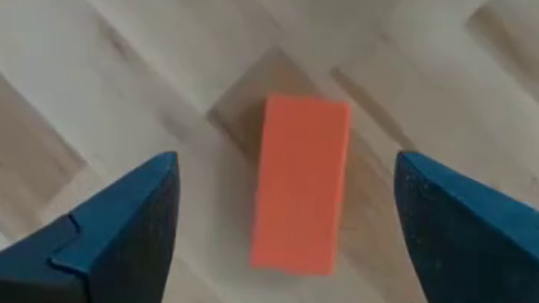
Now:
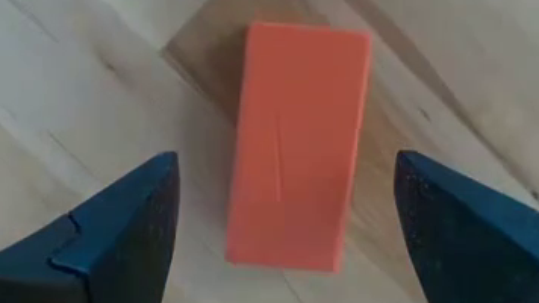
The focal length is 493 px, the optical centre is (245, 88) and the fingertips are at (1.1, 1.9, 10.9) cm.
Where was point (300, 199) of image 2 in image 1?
[303, 218]
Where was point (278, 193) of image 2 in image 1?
[287, 215]
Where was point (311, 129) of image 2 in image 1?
[309, 168]
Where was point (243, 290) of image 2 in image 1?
[261, 294]
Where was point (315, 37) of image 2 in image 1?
[313, 105]
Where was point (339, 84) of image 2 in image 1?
[328, 137]
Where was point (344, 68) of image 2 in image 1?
[331, 126]
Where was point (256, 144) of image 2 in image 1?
[272, 178]
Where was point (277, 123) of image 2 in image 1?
[286, 164]
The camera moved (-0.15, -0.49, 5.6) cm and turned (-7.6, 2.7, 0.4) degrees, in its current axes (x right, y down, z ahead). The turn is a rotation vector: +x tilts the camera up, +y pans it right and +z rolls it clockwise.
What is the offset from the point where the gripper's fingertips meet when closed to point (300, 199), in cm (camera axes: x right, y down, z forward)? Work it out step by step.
In image 1: (303, 218)
Lens distortion: small
With the camera's turn undone = (303, 218) rotated by (7.6, -2.7, -0.4) degrees = (279, 149)
Parallax in y = 149 - 199 = -50 px
Pixels from centre = 149 - 88 = 61 px
Depth = (focal length * move down - pixels from centre * move ahead) / parallax = (493 * (-0.49) - 61 * 5.6) / (-50) = (-241.57 - 341.6) / (-50) = -583.17 / (-50) = 11.7 cm
Right of the camera = (x - centre x) * depth / focal length = (300 - 245) * 11.7 / 493 = 1.3 cm
Down from the camera = (y - centre y) * depth / focal length = (199 - 88) * 11.7 / 493 = 2.6 cm
From the fingertips = (right, down, depth) - fingertips = (1.3, 2.6, 11.7) - (1.1, 1.9, 10.9) = (0.2, 0.7, 0.8) cm
Between the fingers? maybe
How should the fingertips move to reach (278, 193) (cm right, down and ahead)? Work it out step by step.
In image 1: (287, 215)
Lens distortion: small
With the camera's turn undone = (287, 215) rotated by (7.6, -2.7, -0.4) degrees = (264, 147)
Parallax in y = 147 - 193 = -46 px
Pixels from centre = 147 - 88 = 59 px
Depth = (focal length * move down - pixels from centre * move ahead) / parallax = (493 * (-0.49) - 59 * 5.6) / (-46) = (-241.57 - 330.4) / (-46) = -571.97 / (-46) = 12.4 cm
Right of the camera = (x - centre x) * depth / focal length = (278 - 245) * 12.4 / 493 = 0.8 cm
Down from the camera = (y - centre y) * depth / focal length = (193 - 88) * 12.4 / 493 = 2.6 cm
From the fingertips = (right, down, depth) - fingertips = (0.8, 2.6, 12.4) - (1.1, 1.9, 10.9) = (-0.3, 0.7, 1.5) cm
Between the fingers? maybe
